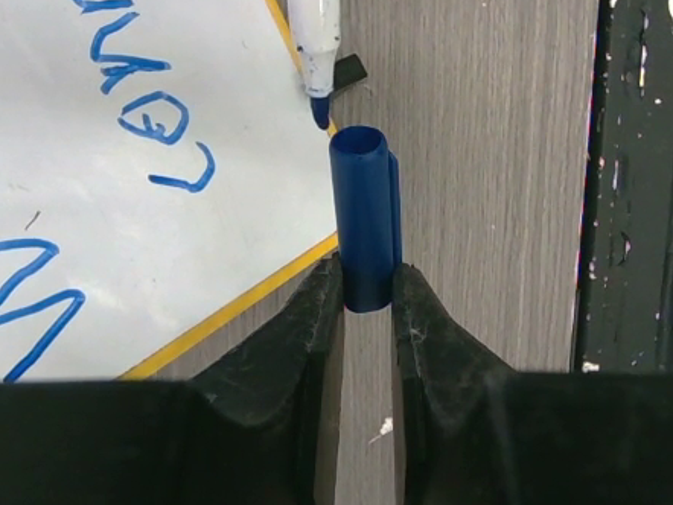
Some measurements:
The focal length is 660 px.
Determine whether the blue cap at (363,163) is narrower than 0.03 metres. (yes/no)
yes
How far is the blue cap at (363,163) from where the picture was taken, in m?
0.121 metres
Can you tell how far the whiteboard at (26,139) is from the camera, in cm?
22.6 centimetres
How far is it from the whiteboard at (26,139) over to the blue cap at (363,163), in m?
0.159 metres
